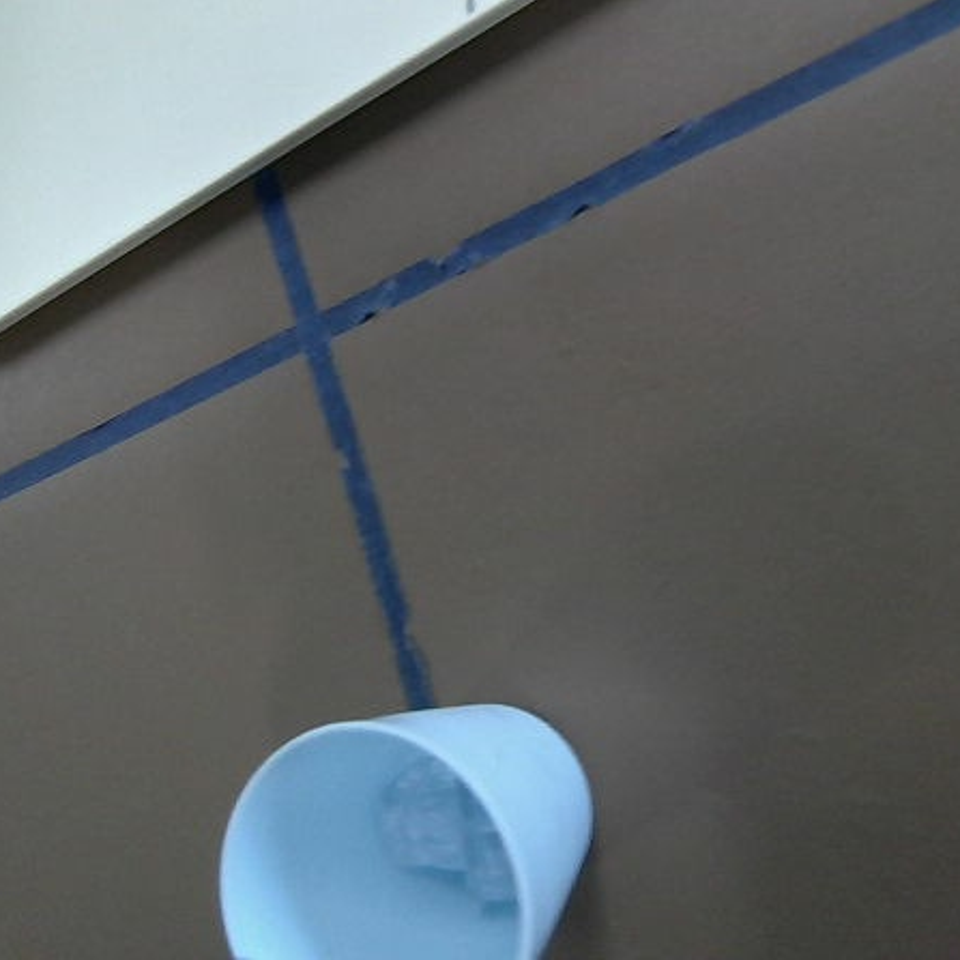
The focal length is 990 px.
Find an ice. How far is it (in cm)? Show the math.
Location: (437, 825)
Opposite edges: (393, 782), (501, 902)
Span in the image = √((501 − 393)² + (902 − 782)²) = 161 px
Real span ≈ 4.5 cm
Depth = focal length × real span / span in the image = 990 × 4.5 / 161 = 27.7 cm
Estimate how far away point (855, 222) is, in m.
0.266
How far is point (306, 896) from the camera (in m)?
0.255
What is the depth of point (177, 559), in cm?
34.6
